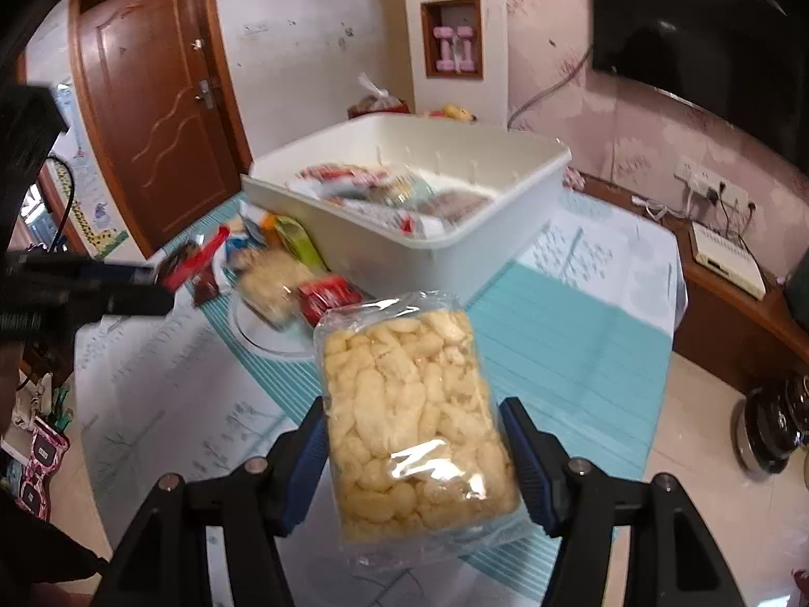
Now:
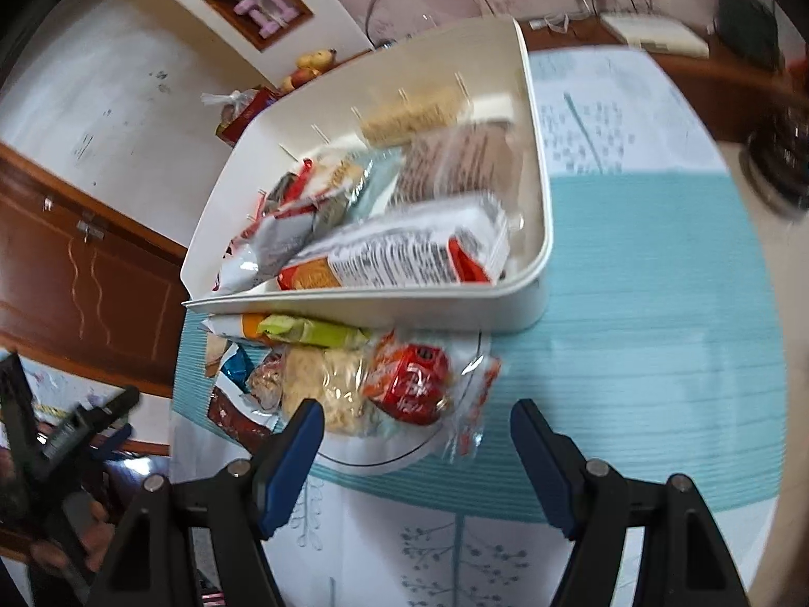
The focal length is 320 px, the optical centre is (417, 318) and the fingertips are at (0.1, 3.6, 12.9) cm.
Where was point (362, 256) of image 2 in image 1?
[363, 208]
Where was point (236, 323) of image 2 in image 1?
[261, 213]
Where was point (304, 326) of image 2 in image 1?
[299, 231]
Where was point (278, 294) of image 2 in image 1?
[302, 196]
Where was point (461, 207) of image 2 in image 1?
[433, 218]
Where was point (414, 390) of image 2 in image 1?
[326, 296]
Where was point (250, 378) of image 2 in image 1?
[237, 251]
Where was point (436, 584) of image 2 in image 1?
[225, 458]
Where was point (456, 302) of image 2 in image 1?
[382, 246]
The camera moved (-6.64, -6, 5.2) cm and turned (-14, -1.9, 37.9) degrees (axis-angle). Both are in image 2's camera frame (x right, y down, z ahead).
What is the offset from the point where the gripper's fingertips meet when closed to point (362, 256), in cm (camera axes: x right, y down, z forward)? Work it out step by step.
In image 1: (363, 208)
Lens distortion: too large to triangulate
Depth ≈ 15.8 cm
Right of the camera ≈ -2.8 cm
Down from the camera ≈ -3.2 cm
From the fingertips = (right, down, depth) − fingertips = (-2.8, -3.2, 15.8) − (0.1, 3.6, 12.9) = (-2.9, -6.8, 2.9) cm
Would the fingertips close on that exact spot? no
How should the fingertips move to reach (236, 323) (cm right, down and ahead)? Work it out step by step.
In image 1: (261, 213)
Lens distortion: significant, but it mostly cancels in the depth
With the camera's turn undone = (261, 213) rotated by (14, 1.9, -37.9) degrees = (205, 254)
Shift in y = 254 − 323 = -69 px
Pixels from centre = 254 − 318 = -64 px
Depth = (focal length × move down − pixels from centre × move ahead) / shift = (320 × (-6) − (-64) × 5.2) / (-69) = (-1920 − (-332.8)) / (-69) = -1587.2 / (-69) = 23.0 cm
Right of the camera ≈ -14.7 cm
Down from the camera ≈ 0.4 cm
From the fingertips = (right, down, depth) − fingertips = (-14.7, 0.4, 23.0) − (0.1, 3.6, 12.9) = (-14.8, -3.2, 10.1) cm
Would the fingertips close on that exact spot? no
